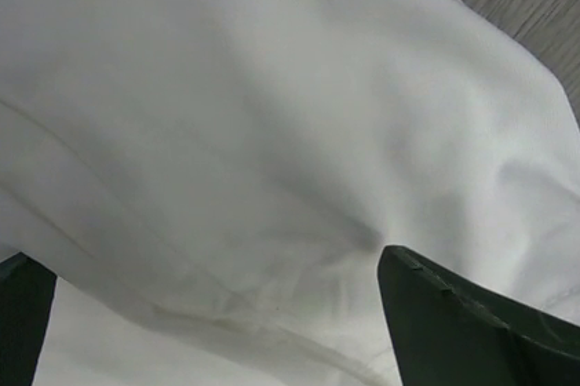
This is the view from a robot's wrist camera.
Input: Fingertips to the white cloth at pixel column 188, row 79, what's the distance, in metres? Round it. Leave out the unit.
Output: 0.05
